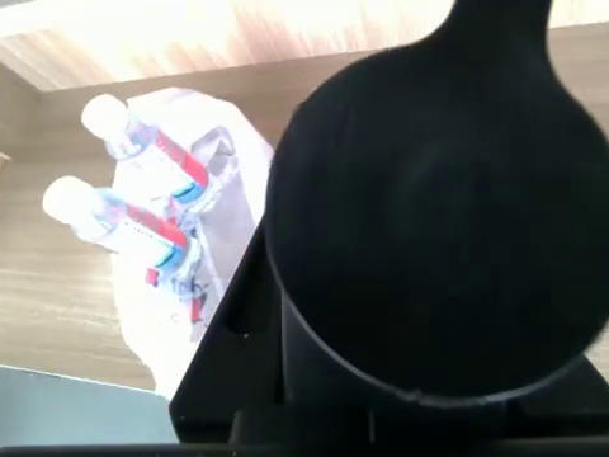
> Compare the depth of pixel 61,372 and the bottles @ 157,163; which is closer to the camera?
the bottles @ 157,163
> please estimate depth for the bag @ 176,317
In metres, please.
0.488 m
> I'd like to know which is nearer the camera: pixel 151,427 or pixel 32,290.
pixel 32,290
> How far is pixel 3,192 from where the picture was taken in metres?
0.702 m
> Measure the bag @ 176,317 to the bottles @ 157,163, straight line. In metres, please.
0.178 m
